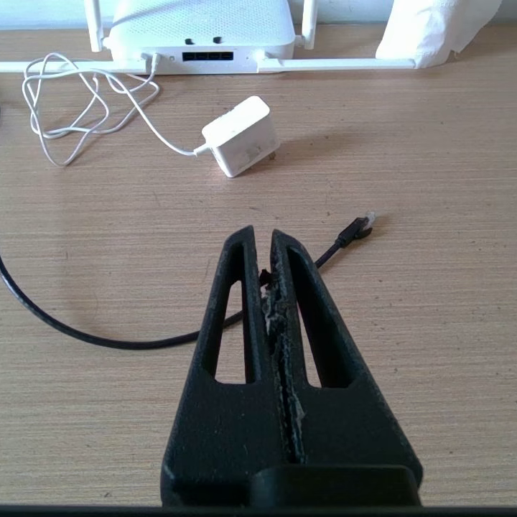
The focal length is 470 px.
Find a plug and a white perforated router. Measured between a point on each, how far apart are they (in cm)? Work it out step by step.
Plug: pixel (239, 135), depth ≈ 37.9 cm
White perforated router: pixel (213, 36), depth ≈ 50.5 cm
Gap in the image plane ≈ 14.4 cm
Depth gap = 50.5 - 37.9 = 12.6 cm
Straight-line distance = √(gap in the image plane² + depth gap²) = √(14.4² + 12.6²) = 19.1 cm
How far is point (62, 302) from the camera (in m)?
0.340
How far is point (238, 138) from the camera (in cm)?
38.4
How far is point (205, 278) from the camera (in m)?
0.347
